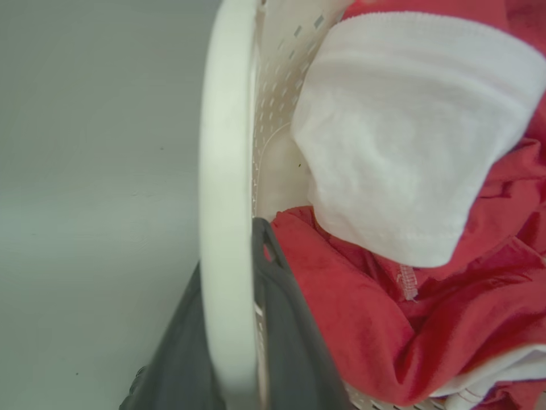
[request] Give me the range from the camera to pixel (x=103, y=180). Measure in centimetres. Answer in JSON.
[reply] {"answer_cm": 33.0}
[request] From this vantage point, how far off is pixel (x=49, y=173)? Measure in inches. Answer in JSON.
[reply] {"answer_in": 12.7}
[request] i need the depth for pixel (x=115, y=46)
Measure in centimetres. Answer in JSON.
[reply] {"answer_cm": 35.6}
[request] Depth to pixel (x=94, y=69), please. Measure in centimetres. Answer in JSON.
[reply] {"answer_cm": 34.7}
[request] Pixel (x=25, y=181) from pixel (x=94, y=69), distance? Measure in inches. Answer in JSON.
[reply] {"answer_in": 6.8}
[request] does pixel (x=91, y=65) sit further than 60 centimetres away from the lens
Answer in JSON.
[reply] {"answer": false}
